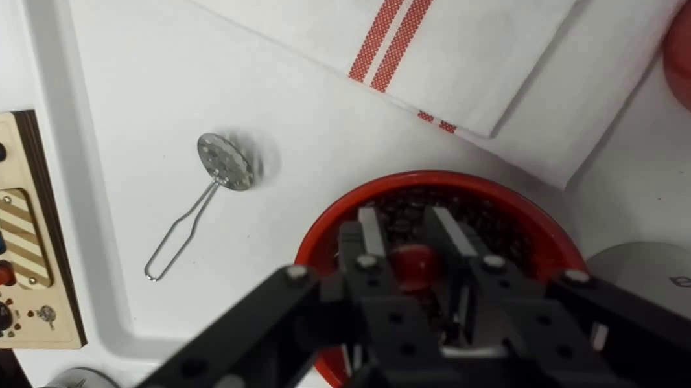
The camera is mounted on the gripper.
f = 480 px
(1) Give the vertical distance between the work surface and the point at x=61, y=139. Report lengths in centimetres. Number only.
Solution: 1.9
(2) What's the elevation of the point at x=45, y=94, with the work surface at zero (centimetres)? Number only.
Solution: 2.1
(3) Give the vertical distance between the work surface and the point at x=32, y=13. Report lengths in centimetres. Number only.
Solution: 1.8
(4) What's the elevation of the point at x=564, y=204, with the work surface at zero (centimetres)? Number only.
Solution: 0.0
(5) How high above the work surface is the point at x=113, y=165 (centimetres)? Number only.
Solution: 0.0
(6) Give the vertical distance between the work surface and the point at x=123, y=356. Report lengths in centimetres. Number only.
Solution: 2.0
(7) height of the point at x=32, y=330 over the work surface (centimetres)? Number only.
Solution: 2.7
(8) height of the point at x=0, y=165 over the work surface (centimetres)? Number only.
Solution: 2.6
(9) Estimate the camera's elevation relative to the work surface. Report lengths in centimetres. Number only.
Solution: 30.0
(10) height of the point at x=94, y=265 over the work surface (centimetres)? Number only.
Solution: 1.5
